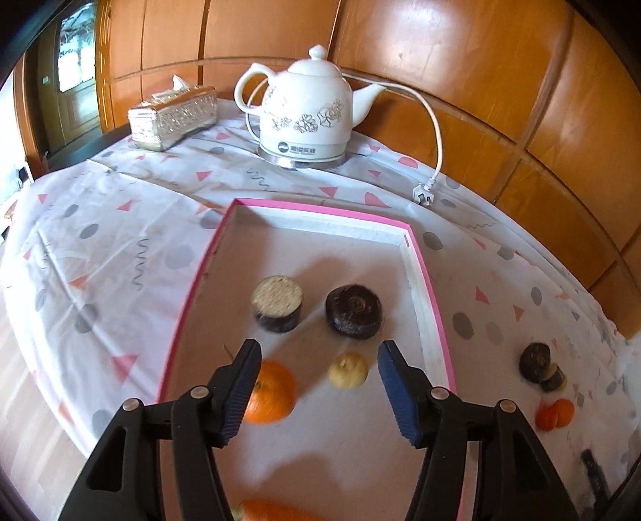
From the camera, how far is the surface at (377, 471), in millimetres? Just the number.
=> 123
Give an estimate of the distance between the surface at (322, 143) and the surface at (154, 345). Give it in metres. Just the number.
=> 0.325
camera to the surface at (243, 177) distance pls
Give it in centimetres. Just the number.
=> 30.3
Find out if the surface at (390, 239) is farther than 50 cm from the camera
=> no
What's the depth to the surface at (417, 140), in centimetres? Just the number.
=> 37.5
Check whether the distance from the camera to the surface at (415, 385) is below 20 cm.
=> yes
